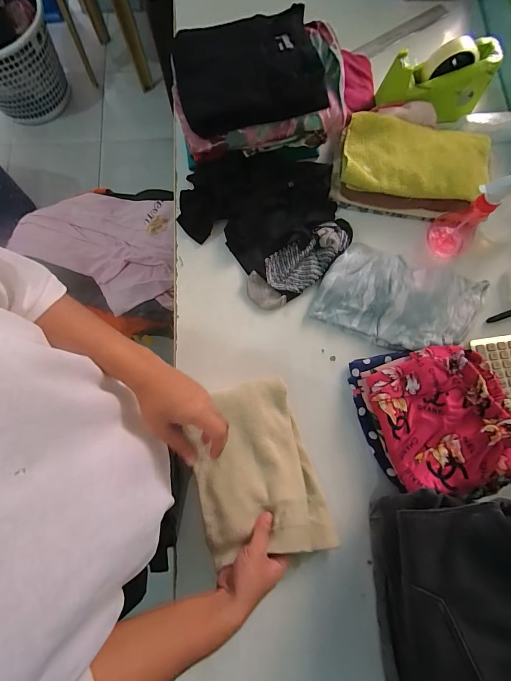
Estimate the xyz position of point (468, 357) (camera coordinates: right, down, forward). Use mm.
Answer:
(311, 25, 465)

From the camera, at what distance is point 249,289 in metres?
0.558

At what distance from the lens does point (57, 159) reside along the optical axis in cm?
139.1

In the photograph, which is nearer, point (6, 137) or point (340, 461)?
point (340, 461)

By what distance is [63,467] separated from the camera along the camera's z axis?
22.0 cm

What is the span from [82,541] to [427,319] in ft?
1.759

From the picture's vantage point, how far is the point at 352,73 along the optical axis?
627 millimetres

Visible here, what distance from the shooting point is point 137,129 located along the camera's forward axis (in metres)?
1.426

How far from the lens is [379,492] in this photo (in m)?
0.482

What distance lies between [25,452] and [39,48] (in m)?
1.670

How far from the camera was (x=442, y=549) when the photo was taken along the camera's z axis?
35.3cm

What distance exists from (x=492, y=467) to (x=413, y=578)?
0.176 meters

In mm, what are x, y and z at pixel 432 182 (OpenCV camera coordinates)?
(312, -278, 561)

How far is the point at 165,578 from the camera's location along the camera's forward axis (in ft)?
1.418

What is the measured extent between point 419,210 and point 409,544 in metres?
0.535

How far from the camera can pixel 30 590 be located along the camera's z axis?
166 mm

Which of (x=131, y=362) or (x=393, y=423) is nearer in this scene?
(x=131, y=362)

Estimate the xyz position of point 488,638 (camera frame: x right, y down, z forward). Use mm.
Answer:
(238, 305, 326)

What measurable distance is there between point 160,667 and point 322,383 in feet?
1.279

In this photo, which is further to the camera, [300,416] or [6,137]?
[6,137]

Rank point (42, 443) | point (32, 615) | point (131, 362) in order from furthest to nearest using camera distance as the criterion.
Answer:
point (131, 362) > point (42, 443) > point (32, 615)

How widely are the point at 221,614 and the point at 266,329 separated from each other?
1.242 feet

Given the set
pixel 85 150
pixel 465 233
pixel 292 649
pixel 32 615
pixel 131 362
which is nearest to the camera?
pixel 32 615
